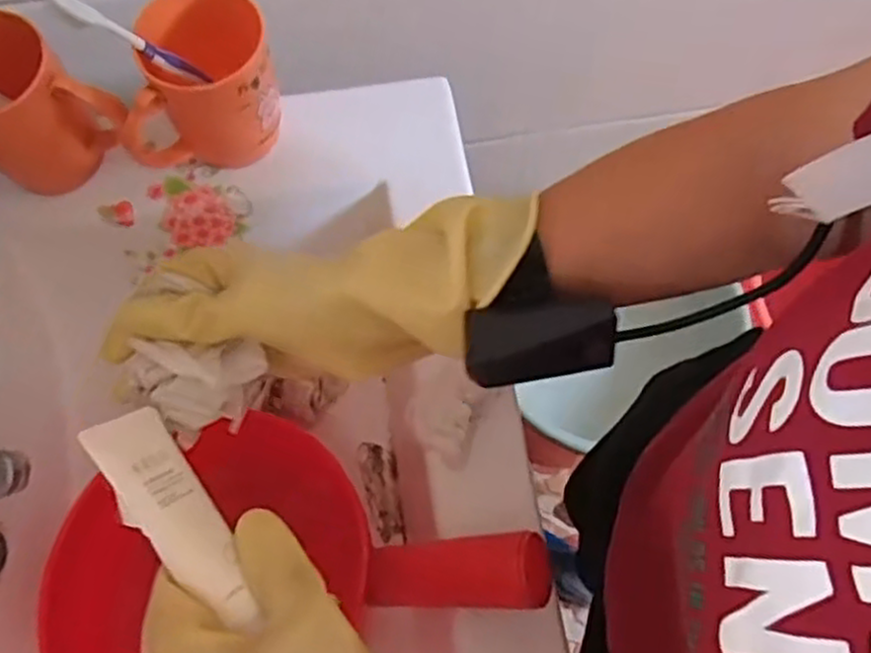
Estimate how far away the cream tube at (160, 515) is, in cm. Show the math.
Endpoints: (110, 419), (241, 629)
True span ≈ 11.5 cm
Span in the image = √((241 - 110)² + (629 - 419)²) = 248 px
Focal length ≈ 730 px
Depth = focal length · true span / span in the image = 730 · 11.5 / 248 = 33.9 cm
